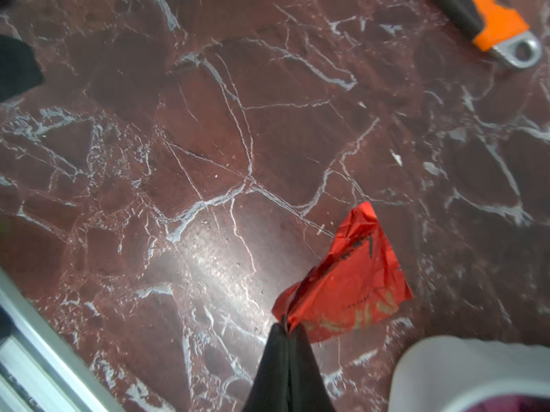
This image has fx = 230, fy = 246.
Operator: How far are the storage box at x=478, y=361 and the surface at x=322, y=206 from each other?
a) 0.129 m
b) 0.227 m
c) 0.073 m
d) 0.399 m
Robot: a
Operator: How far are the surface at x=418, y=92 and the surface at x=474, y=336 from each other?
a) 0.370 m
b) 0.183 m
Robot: b
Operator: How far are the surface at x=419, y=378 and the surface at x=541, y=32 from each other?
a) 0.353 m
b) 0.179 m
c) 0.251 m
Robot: c
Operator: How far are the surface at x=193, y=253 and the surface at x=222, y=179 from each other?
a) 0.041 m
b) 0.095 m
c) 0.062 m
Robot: c
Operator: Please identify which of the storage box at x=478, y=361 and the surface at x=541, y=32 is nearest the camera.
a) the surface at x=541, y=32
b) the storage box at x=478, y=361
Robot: b
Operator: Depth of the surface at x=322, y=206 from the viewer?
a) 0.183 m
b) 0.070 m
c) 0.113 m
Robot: a
